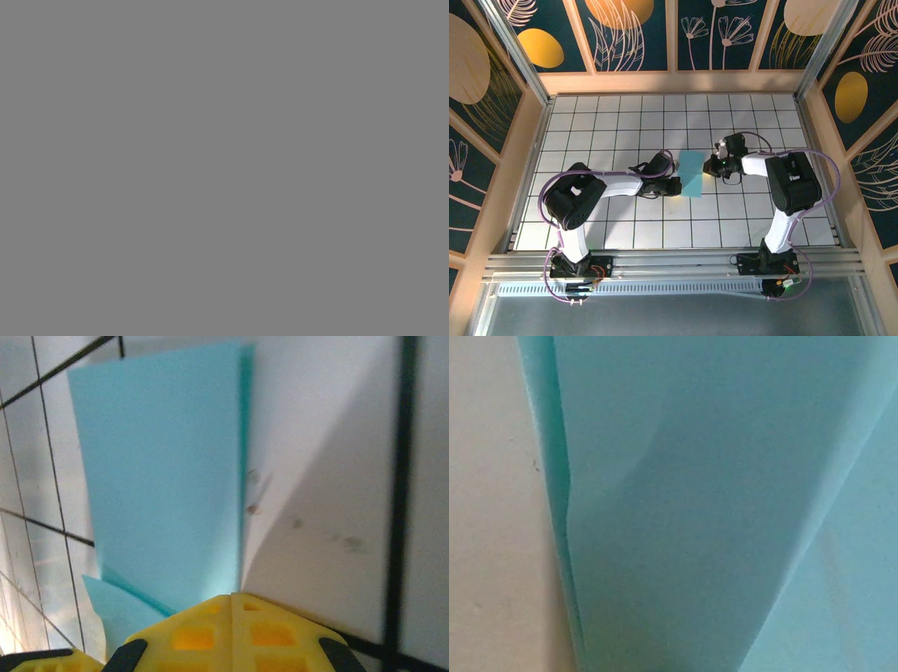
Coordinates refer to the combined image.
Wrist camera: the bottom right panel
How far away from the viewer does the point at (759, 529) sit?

About 9.9 cm from the camera.

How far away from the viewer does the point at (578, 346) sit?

About 8.2 cm from the camera.

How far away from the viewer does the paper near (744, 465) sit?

About 9.7 cm from the camera.

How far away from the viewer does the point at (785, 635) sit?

About 10.4 cm from the camera.

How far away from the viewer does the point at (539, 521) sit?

About 8.1 cm from the camera.

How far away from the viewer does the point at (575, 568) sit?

About 8.3 cm from the camera.

